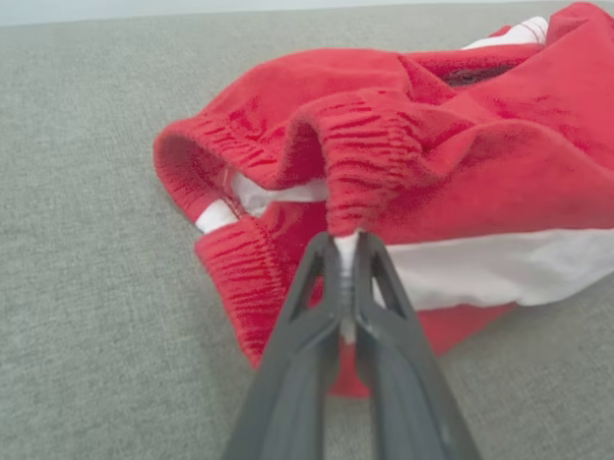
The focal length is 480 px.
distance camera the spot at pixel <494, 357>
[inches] 6.8 inches
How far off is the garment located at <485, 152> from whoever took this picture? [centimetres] 12.4 centimetres
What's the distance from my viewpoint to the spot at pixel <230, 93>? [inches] 7.6 inches
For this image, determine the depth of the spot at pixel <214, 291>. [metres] 0.173 metres
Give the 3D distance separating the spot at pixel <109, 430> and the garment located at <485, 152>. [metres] 0.132 metres
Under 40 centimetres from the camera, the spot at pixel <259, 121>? yep
